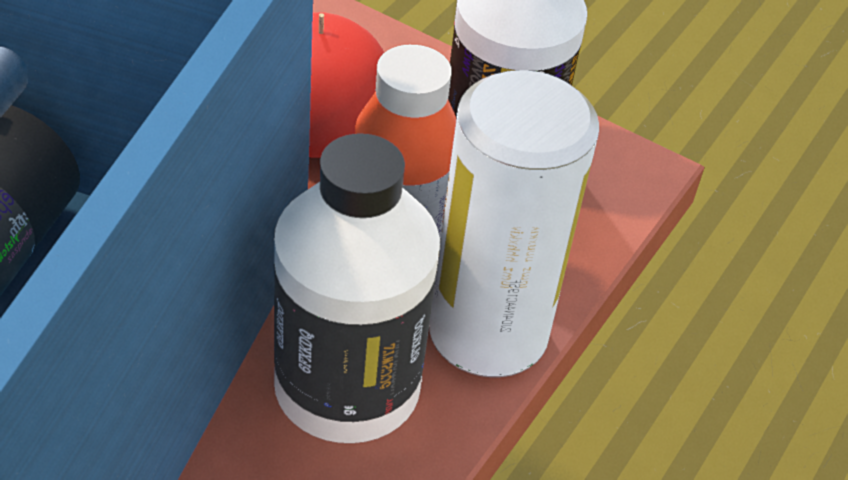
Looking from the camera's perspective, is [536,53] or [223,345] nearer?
[223,345]

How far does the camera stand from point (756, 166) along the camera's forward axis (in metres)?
1.574

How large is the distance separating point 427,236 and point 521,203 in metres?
0.037

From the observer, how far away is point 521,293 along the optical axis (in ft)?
1.774

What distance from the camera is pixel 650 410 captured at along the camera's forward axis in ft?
4.349

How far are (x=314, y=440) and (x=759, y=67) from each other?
1267 mm

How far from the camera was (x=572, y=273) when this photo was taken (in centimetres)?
63.0

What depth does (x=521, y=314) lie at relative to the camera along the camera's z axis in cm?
55.1

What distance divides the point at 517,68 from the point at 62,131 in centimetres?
20.6

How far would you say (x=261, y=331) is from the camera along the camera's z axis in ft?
1.944

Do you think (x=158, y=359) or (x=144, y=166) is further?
(x=158, y=359)

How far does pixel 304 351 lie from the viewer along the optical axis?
0.521m

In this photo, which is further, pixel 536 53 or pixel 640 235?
pixel 640 235

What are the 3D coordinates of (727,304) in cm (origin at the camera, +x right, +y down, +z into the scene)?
(31.9, 6.8, 142.7)

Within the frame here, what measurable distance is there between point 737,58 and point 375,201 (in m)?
1.314

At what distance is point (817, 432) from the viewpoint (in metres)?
1.324

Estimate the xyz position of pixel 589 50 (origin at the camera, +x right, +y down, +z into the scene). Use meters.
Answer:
(0.206, -0.236, 1.692)

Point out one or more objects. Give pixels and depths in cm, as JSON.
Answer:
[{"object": "can", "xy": [509, 219], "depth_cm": 50.8}]
